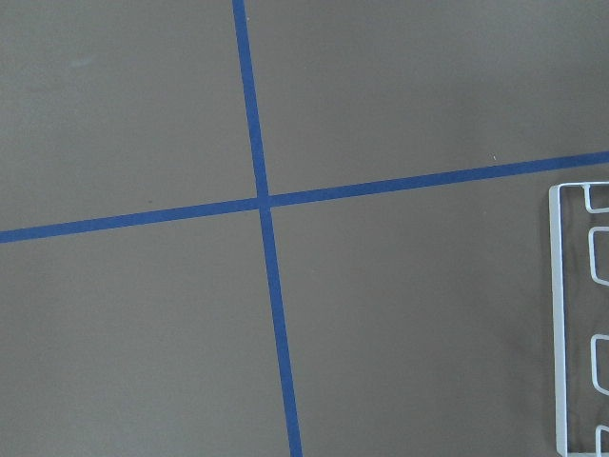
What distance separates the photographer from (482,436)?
0.376m

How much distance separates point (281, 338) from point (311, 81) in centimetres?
22.5

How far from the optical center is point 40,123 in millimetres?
390

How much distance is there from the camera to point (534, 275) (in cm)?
37.7

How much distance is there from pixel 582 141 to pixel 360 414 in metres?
0.303

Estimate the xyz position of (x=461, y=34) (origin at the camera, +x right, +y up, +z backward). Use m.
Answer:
(0.137, 0.170, -0.383)

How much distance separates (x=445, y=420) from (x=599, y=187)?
23.9cm

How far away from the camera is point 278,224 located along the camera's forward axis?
38.4 cm

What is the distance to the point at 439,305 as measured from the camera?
1.243 feet

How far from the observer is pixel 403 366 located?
379 mm

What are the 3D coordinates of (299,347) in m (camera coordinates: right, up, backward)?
(-0.004, -0.101, -0.382)

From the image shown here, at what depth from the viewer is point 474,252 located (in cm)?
37.9

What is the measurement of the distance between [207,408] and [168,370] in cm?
4.7

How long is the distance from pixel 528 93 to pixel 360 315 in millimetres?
241

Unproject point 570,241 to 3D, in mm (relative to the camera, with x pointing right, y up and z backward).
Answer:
(227, -9, -377)

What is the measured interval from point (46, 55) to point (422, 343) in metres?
0.416

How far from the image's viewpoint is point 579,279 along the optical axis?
14.81 inches

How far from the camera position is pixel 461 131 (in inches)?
15.02
